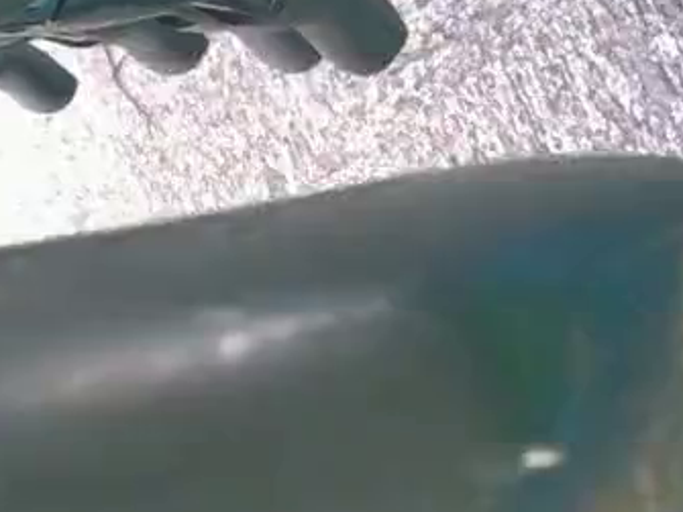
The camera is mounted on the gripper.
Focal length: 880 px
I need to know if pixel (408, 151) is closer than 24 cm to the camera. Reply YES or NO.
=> NO.
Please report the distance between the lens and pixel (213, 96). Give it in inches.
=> About 22.0 in.
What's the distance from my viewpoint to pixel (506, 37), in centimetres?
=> About 41.9 cm.
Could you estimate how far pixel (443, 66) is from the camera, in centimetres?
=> About 44.3 cm.
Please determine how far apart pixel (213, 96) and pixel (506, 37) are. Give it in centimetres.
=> About 21.1 cm.
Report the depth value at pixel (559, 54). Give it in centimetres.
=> About 40.4 cm.
